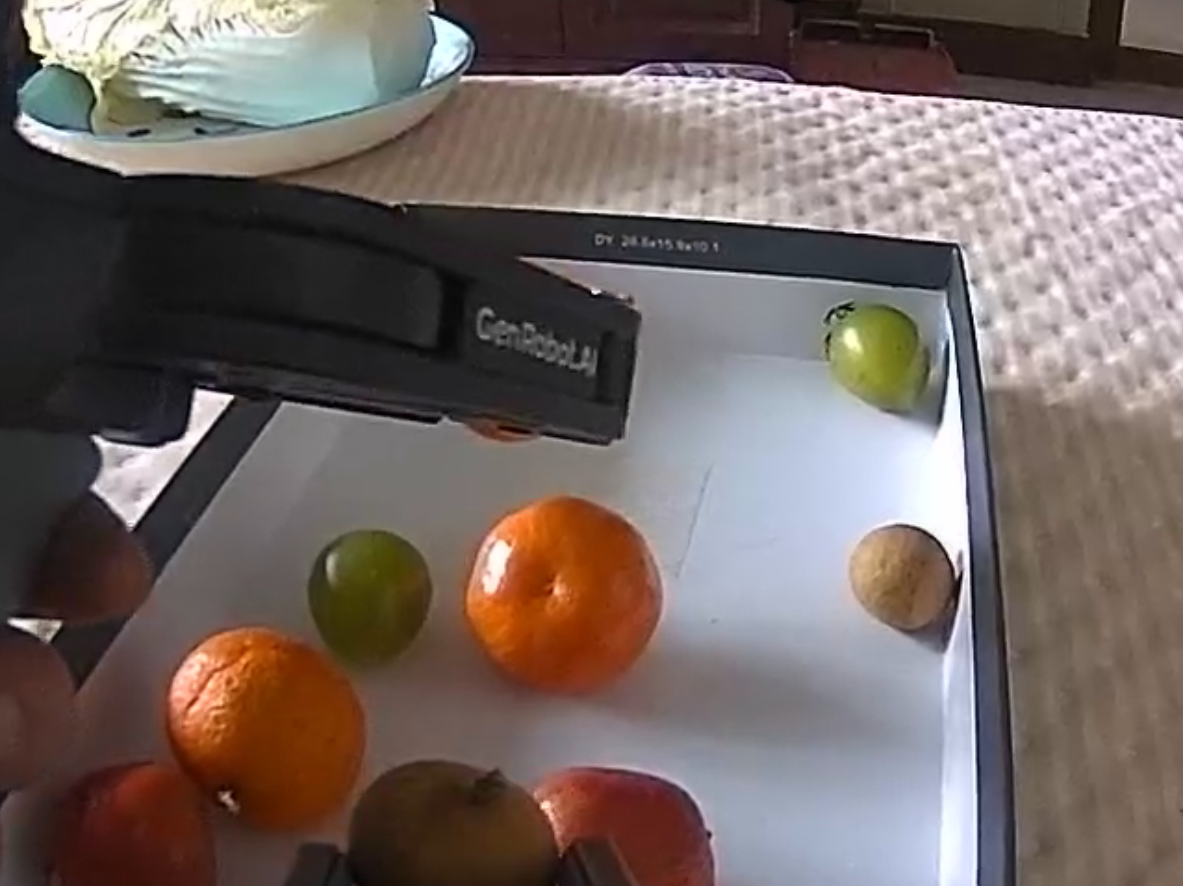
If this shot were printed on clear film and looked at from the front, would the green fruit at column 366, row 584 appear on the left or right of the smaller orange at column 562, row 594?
left

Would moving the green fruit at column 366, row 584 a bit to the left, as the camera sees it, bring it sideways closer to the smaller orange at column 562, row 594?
no

